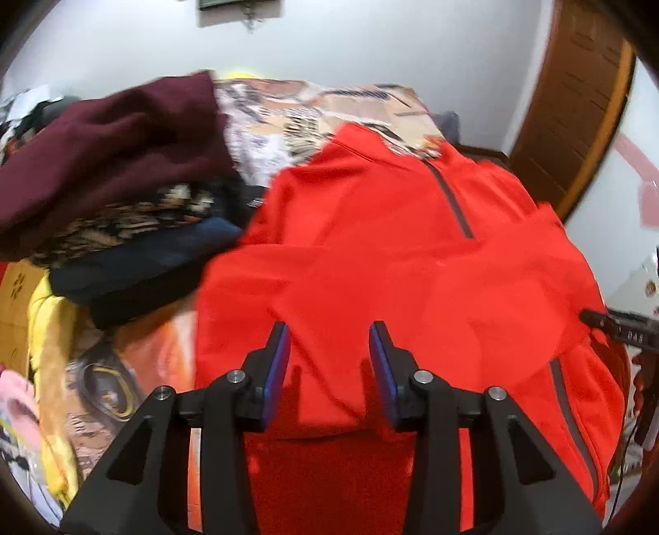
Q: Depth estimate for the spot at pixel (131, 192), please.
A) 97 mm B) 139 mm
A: B)
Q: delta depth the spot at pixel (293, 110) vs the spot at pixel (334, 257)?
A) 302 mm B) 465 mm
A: A)
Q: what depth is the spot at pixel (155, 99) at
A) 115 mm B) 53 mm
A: A)
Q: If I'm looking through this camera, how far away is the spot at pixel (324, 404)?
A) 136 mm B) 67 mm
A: A)
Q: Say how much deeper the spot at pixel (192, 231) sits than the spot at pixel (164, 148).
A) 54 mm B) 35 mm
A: A)
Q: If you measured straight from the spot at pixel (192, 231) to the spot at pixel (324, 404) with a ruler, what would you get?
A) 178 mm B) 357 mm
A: A)
